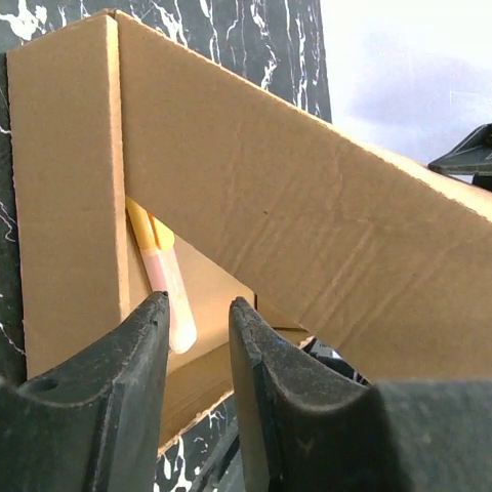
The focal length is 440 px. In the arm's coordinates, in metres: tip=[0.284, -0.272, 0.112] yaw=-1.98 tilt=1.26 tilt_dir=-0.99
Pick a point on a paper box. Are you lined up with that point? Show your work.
Paper box: at (440, 279)
Where the gripper would land if it went straight down: (84, 297)
Gap right in the picture ≈ 0.010 m
Gap up in the picture ≈ 0.009 m
Picture right, in the arm's axes = (cos(yaw), sin(yaw)) = (cos(-1.98), sin(-1.98)) = (-0.398, -0.917)
Picture up, in the arm's axes = (-sin(yaw), cos(yaw)) = (0.917, -0.398)
Move = gap right · picture right + gap up · picture up = 0.010 · (-0.398, -0.917) + 0.009 · (0.917, -0.398) = (0.004, -0.013) m
Target = tip + move = (0.284, -0.272) + (0.004, -0.013) = (0.288, -0.285) m
Length of the move = √(0.004² + (-0.013)²) = 0.014 m
Lined up (within 0.02 m)? 0.014 < 0.02, so yes
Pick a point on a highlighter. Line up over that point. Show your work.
Highlighter: at (156, 238)
Where the gripper would land if it went straight down: (84, 297)
Gap right in the picture ≈ 0.087 m
Gap up in the picture ≈ 0.030 m
Picture right, in the arm's axes = (cos(yaw), sin(yaw)) = (cos(-1.98), sin(-1.98)) = (-0.398, -0.917)
Picture up, in the arm's axes = (-sin(yaw), cos(yaw)) = (0.917, -0.398)
Move = gap right · picture right + gap up · picture up = 0.087 · (-0.398, -0.917) + 0.030 · (0.917, -0.398) = (-0.007, -0.092) m
Target = tip + move = (0.284, -0.272) + (-0.007, -0.092) = (0.277, -0.364) m
Length of the move = √((-0.007)² + (-0.092)²) = 0.092 m
Already lined up (within 0.02 m)? 0.092 ≥ 0.02, so no
